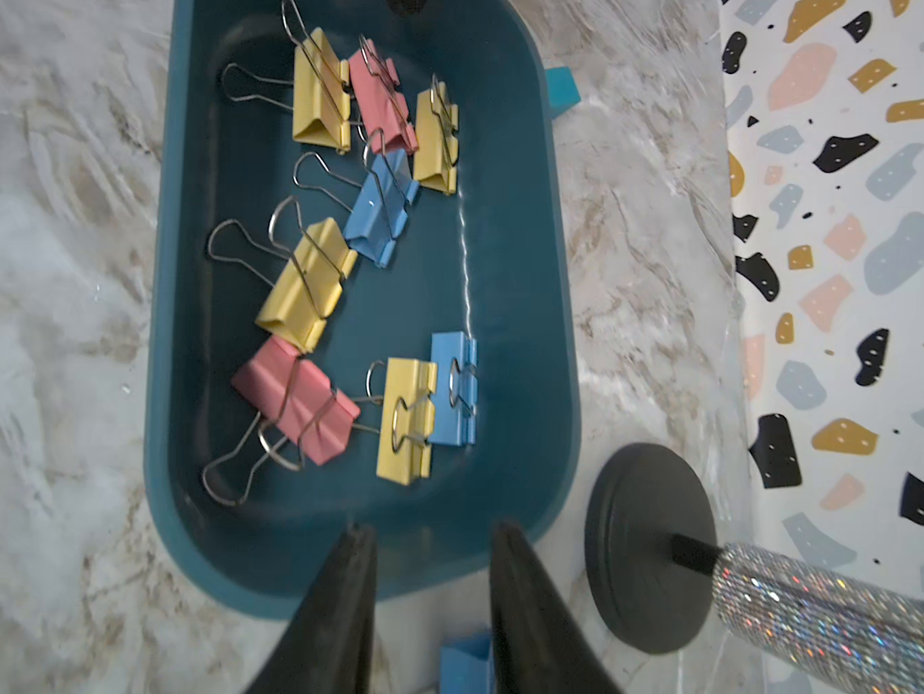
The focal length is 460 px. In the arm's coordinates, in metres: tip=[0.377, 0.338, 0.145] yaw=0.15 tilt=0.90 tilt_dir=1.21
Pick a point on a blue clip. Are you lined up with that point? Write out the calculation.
Blue clip: pixel (458, 660)
Where the gripper would land if it went straight down: (287, 485)
Error right in the picture ≈ 0.083 m
Error up in the picture ≈ -0.072 m
Picture right, in the arm's axes = (cos(yaw), sin(yaw)) = (cos(0.15), sin(0.15)) = (0.989, 0.149)
Picture up, in the arm's axes = (-sin(yaw), cos(yaw)) = (-0.149, 0.989)
Move = error right · picture right + error up · picture up = 0.083 · (0.989, 0.149) + (-0.072) · (-0.149, 0.989) = (0.093, -0.059) m
Goal = tip + move = (0.377, 0.338) + (0.093, -0.059) = (0.470, 0.279) m
Length of the move = √(0.093² + (-0.059)²) = 0.110 m
Lined up (within 0.02 m)? 0.110 ≥ 0.02, so no
